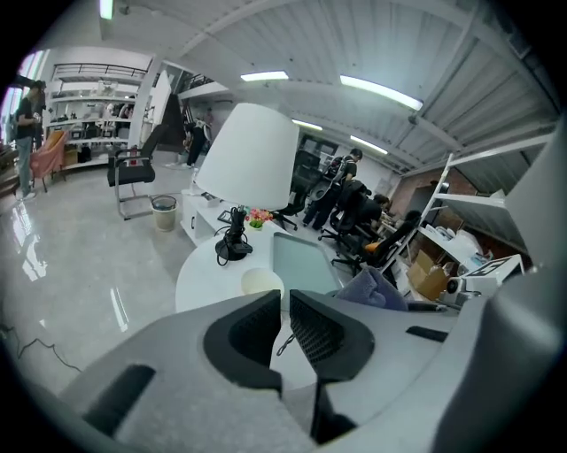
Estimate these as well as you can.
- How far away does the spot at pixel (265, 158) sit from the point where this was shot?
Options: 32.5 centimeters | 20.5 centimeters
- 20.5 centimeters
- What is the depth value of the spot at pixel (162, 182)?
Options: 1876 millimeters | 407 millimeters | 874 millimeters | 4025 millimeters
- 1876 millimeters
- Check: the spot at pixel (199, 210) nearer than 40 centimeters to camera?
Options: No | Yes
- No
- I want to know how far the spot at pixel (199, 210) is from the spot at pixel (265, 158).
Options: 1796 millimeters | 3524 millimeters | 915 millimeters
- 915 millimeters
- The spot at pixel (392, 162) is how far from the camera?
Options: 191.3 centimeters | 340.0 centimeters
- 340.0 centimeters
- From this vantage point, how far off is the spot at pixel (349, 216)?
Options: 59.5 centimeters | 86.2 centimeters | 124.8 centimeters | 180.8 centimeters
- 180.8 centimeters
